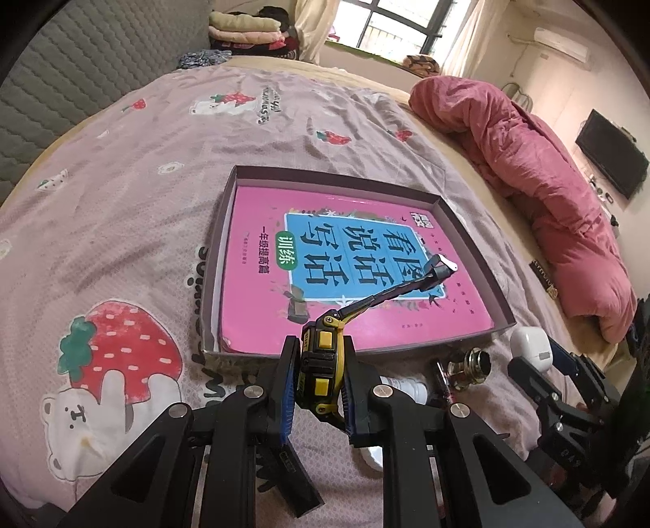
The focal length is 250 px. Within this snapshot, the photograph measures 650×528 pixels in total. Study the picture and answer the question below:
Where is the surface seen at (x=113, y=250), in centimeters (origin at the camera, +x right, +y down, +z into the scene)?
(-19.9, -2.7, 17.8)

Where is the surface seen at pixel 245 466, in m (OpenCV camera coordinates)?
(-0.018, 0.044, 0.045)

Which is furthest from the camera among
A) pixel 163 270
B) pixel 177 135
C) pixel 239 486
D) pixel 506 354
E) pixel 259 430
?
pixel 177 135

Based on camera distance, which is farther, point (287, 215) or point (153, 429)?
point (287, 215)

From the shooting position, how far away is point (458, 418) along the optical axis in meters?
0.057

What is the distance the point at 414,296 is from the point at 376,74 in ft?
9.707

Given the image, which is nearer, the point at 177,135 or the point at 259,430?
the point at 259,430

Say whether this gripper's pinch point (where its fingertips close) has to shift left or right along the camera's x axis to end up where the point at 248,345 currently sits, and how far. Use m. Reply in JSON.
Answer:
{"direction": "left", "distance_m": 0.051}

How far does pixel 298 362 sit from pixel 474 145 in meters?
0.964

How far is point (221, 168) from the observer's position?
0.972 ft

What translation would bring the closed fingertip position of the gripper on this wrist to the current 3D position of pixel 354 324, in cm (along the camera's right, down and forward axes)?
(2.8, 0.4, 7.6)

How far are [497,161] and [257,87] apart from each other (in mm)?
741

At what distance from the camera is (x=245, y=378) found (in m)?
0.166

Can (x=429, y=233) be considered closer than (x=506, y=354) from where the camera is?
No

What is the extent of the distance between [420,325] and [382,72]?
3018 millimetres

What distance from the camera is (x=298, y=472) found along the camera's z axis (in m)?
0.122

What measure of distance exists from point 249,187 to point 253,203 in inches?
1.20

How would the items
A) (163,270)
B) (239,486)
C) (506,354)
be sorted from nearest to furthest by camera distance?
(239,486)
(163,270)
(506,354)

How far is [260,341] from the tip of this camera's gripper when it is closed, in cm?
6.3

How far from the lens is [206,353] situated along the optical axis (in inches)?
5.32

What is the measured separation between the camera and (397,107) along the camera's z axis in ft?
2.024

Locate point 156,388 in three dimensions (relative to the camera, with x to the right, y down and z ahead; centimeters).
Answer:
(-11.4, 7.6, 13.4)

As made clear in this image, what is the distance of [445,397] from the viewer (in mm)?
182

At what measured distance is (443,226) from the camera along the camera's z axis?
33.4 centimetres

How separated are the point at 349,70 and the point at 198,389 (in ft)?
9.819

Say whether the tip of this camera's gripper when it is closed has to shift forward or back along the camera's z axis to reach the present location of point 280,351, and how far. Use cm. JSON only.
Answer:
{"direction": "forward", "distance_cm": 4.4}

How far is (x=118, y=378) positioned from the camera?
12.6 cm
